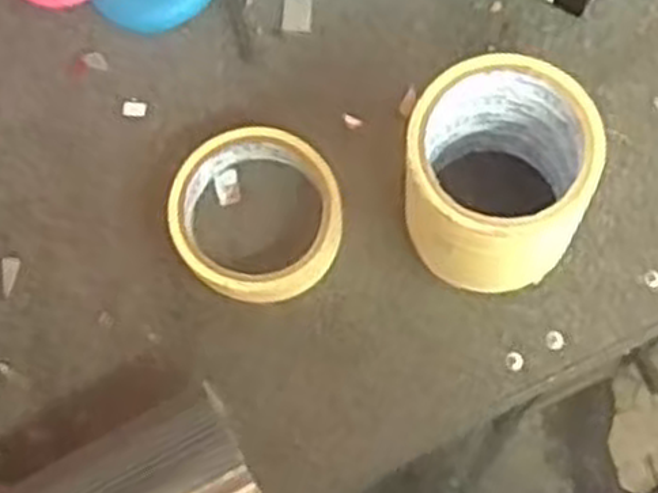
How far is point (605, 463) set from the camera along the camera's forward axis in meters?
1.51

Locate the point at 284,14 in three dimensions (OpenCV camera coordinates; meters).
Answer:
(-0.024, -0.135, 0.624)

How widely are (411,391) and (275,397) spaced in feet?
0.24

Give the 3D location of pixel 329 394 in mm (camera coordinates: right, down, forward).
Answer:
(1, 81, 547)

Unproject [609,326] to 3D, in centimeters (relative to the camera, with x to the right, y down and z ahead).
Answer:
(15.6, 4.5, 55.3)

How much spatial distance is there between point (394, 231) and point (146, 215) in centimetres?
14.0

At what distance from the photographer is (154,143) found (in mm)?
604

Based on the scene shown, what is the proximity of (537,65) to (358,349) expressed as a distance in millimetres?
175

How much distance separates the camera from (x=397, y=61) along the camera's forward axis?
607mm

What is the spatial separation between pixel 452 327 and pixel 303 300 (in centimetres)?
8.3

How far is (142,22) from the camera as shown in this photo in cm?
62.8

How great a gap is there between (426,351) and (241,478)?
4.73 inches

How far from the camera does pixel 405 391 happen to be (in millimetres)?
538

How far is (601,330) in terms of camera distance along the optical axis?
0.55 meters

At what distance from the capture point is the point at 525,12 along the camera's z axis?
616 millimetres

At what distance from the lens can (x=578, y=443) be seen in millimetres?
1521

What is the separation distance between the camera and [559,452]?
4.968 feet
